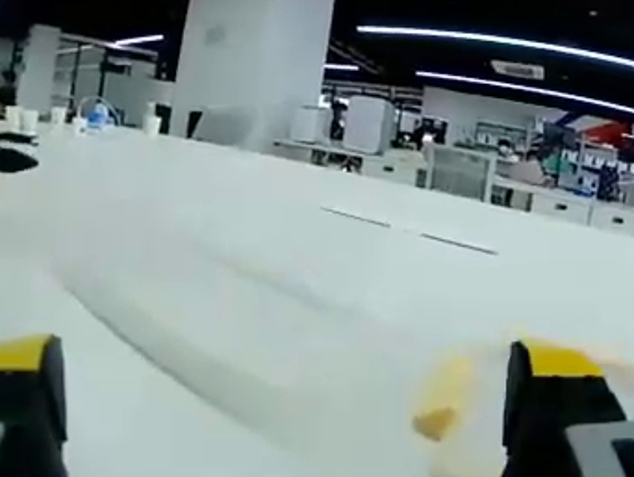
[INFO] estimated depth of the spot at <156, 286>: 28.6 cm.
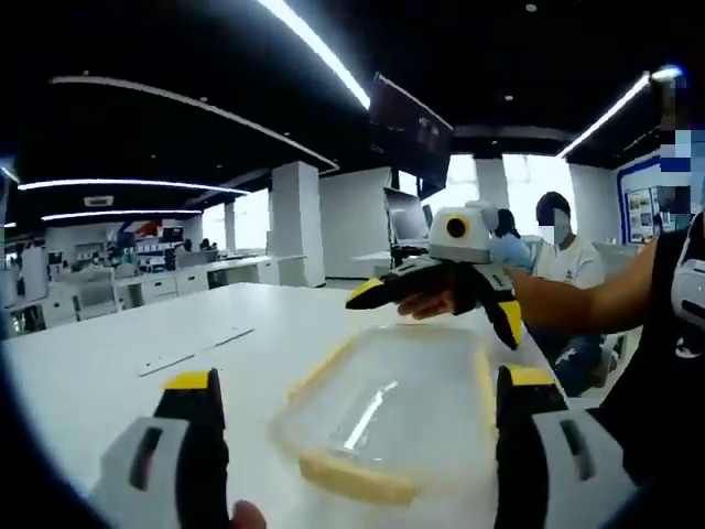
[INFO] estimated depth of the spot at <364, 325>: 49.0 cm.
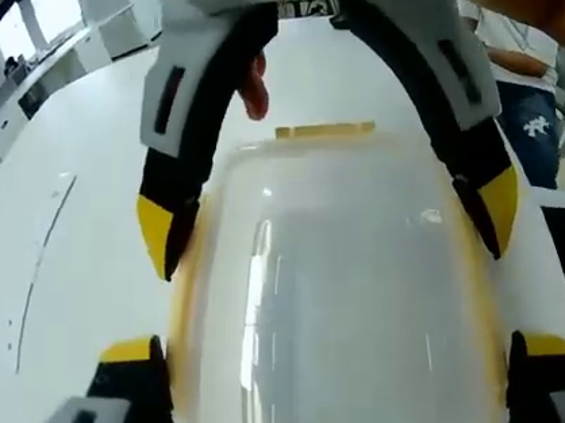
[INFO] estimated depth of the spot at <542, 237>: 16.8 cm.
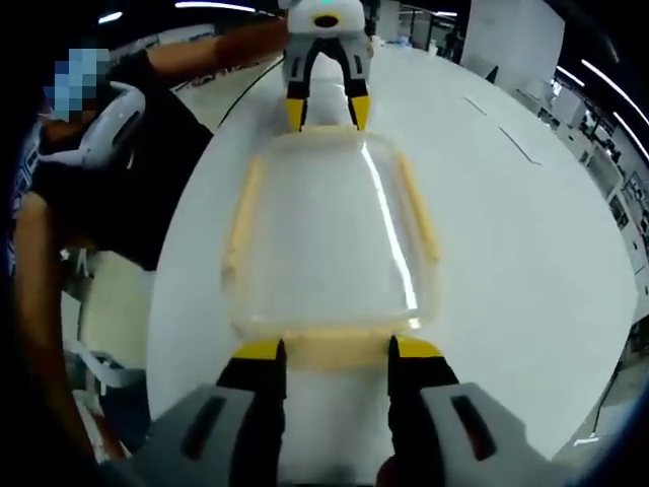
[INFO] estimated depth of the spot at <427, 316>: 13.6 cm.
